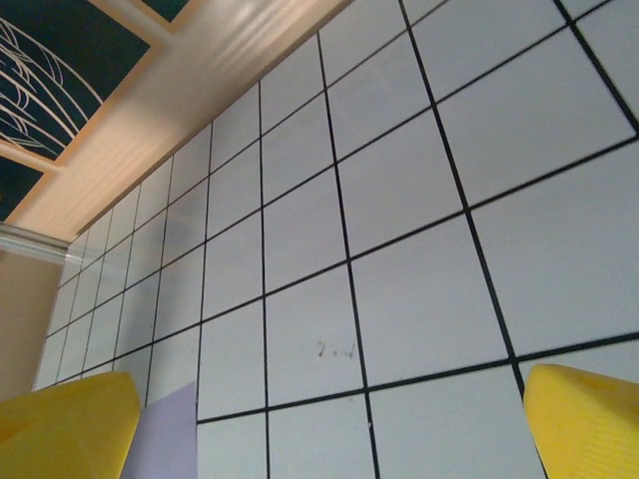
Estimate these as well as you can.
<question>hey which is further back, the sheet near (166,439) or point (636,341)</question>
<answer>The sheet near (166,439)</answer>
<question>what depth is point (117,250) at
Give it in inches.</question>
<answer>25.6in</answer>
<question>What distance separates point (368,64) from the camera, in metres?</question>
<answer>0.382m</answer>
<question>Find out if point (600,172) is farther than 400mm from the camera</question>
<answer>No</answer>
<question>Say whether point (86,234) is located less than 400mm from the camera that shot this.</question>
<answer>No</answer>
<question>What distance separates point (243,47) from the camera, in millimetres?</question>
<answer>500mm</answer>
